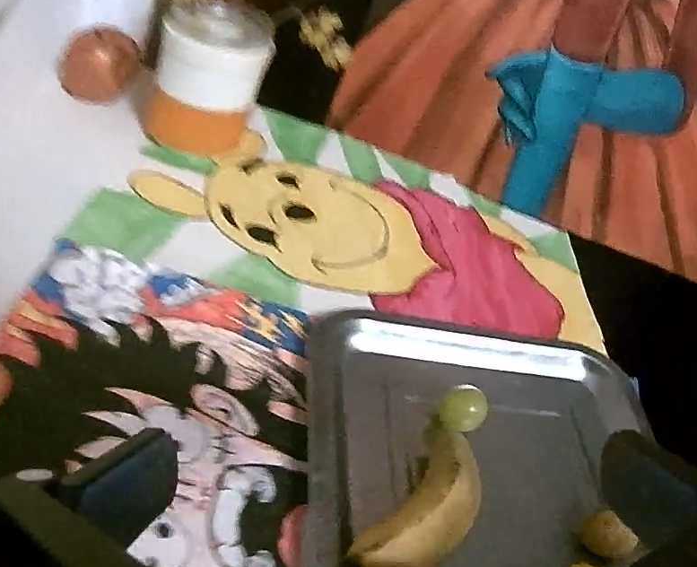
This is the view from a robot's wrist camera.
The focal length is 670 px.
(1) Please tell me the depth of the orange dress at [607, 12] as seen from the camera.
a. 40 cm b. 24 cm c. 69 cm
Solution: c. 69 cm
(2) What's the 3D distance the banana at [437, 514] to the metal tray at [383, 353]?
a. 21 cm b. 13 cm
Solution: b. 13 cm
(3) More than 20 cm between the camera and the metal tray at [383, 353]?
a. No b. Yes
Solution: b. Yes
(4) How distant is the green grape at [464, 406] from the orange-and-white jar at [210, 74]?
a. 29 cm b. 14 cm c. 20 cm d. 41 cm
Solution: a. 29 cm
